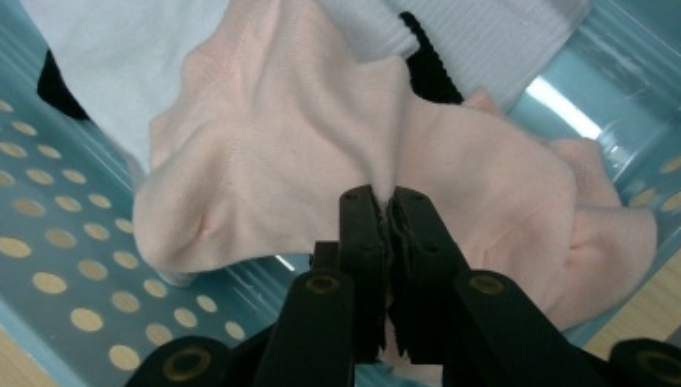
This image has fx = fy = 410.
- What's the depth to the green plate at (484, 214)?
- no green plate in view
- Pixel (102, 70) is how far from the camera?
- ~16.5 cm
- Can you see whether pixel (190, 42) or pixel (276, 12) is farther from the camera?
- pixel (190, 42)
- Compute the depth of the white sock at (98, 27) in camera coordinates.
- ~17.2 cm
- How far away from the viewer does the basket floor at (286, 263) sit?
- ~17.3 cm
